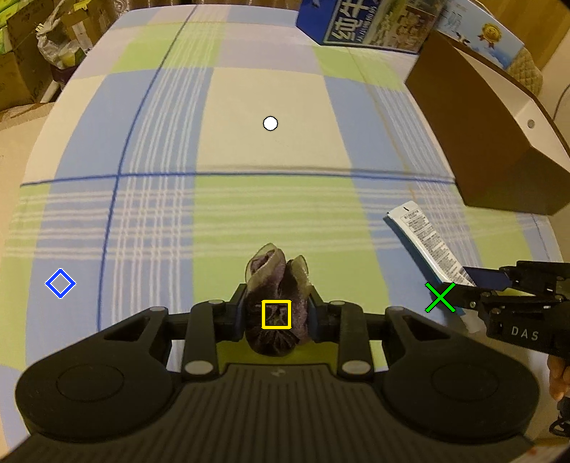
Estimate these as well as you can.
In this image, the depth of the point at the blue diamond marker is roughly 151 millimeters.
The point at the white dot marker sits 260 millimeters from the camera.
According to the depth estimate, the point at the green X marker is 195 millimeters from the camera.
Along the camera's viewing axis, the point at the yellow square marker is 132 millimeters out.
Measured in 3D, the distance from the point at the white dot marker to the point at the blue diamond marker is 243 millimeters.
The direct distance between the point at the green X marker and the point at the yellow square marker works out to 149 millimeters.
